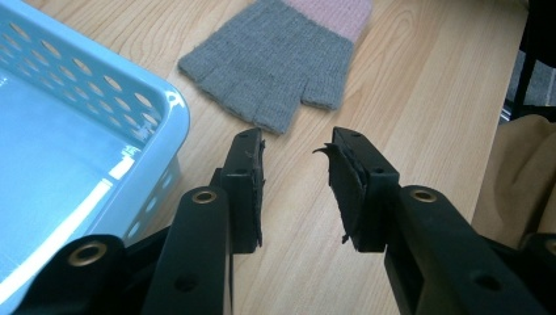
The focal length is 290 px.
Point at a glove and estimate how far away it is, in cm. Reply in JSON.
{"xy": [269, 64], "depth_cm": 21.7}
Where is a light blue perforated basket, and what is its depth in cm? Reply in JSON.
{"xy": [95, 116], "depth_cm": 17.2}
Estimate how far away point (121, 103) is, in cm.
13.3
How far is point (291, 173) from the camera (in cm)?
19.6
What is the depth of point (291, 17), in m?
0.24
